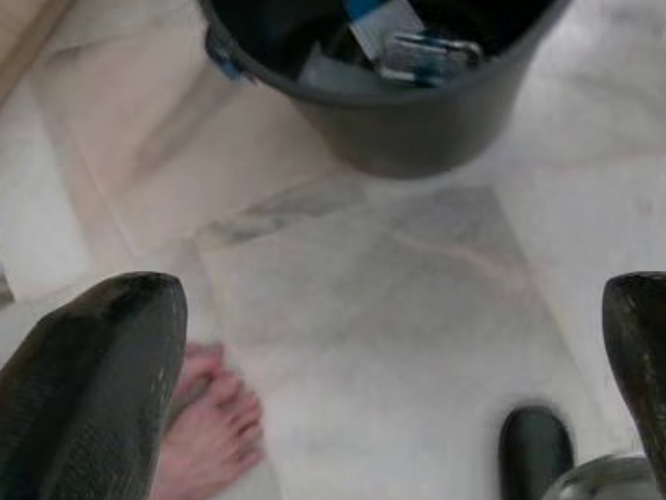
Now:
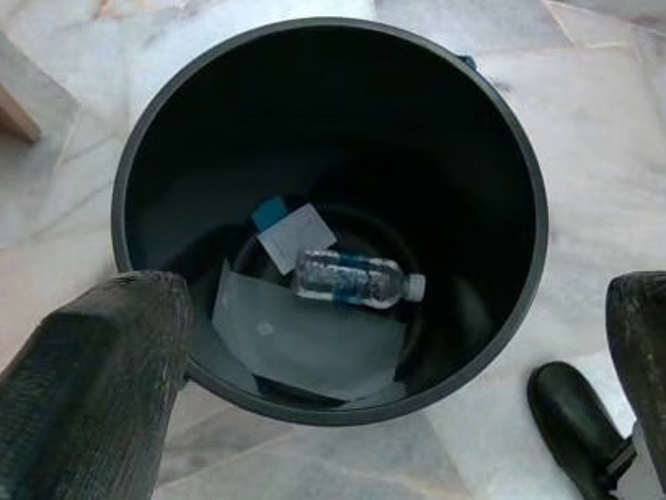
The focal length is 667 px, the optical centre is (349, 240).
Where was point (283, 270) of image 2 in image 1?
[370, 55]
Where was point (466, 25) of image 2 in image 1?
out of view
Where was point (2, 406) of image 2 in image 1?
on the gripper
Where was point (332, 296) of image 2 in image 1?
[414, 77]
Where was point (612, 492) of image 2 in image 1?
out of view
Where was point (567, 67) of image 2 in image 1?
out of view
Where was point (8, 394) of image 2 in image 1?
on the gripper
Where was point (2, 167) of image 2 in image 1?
out of view
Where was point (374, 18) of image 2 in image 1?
out of view
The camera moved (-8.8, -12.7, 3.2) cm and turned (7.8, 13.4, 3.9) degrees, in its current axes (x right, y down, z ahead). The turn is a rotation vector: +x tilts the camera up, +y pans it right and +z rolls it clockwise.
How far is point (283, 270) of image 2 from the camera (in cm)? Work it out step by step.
Same point in image 1: (370, 55)
Lens distortion: small
Without the rotation = (370, 55) rotated by (-7.8, -13.4, -3.9) degrees = (204, 151)
Shift in y = 151 − 270 = -119 px
Pixels from centre = 151 − 240 = -89 px
Depth = (focal length × move down − pixels from centre × move ahead) ÷ shift = (667 × (-12.7) − (-89) × 3.2) ÷ (-119) = (-8470.9 − (-284.8)) ÷ (-119) = -8186.1 ÷ (-119) = 68.8 cm
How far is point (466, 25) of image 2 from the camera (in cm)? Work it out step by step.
Same point in image 1: out of view, so can't triangulate
Depth ≈ 81.5 cm
